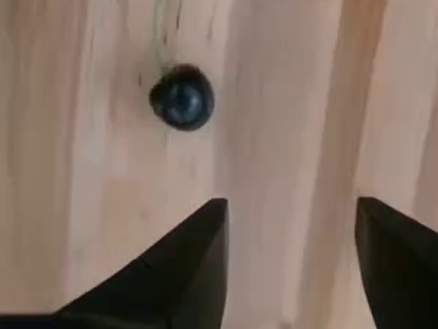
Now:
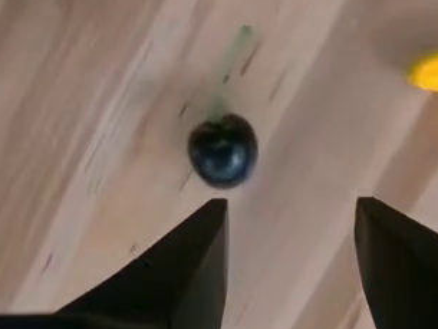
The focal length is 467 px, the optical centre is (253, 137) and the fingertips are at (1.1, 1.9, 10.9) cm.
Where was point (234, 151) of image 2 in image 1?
[190, 93]
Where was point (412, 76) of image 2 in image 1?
out of view
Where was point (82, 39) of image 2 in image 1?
[36, 53]
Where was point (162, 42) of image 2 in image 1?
[101, 29]
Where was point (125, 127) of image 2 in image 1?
[98, 113]
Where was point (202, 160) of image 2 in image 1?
[167, 111]
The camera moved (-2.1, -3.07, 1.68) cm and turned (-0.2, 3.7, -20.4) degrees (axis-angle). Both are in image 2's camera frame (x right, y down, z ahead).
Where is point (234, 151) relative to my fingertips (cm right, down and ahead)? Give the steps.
In image 1: (190, 93)
Lens distortion: small
Without the rotation = (190, 93) rotated by (0.2, -3.7, 20.4) degrees = (179, 66)
Disparity in y = 66 - 151 = -85 px
Pixels from centre = 66 - 137 = -71 px
Depth = (focal length * move down - pixels from centre * move ahead) / disparity = (467 * (-3.07) - (-71) * 1.68) / (-85) = (-1433.69 - (-119.28)) / (-85) = -1314.41 / (-85) = 15.5 cm
Right of the camera = (x - centre x) * depth / focal length = (234 - 253) * 15.5 / 467 = -0.6 cm
Down from the camera = (y - centre y) * depth / focal length = (151 - 137) * 15.5 / 467 = 0.5 cm
From the fingertips = (right, down, depth) - fingertips = (-0.6, 0.5, 15.5) - (1.1, 1.9, 10.9) = (-1.7, -1.4, 4.6) cm
Between the fingers? no
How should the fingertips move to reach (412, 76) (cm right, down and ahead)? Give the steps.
In image 1: out of view, so can't triangulate
Depth ≈ 15.9 cm
Right of the camera = (x - centre x) * depth / focal length = (412 - 253) * 15.9 / 467 = 5.4 cm
Down from the camera = (y - centre y) * depth / focal length = (76 - 137) * 15.9 / 467 = -2.1 cm
From the fingertips = (right, down, depth) - fingertips = (5.4, -2.1, 15.9) - (1.1, 1.9, 10.9) = (4.3, -4.0, 5.0) cm
Between the fingers? no
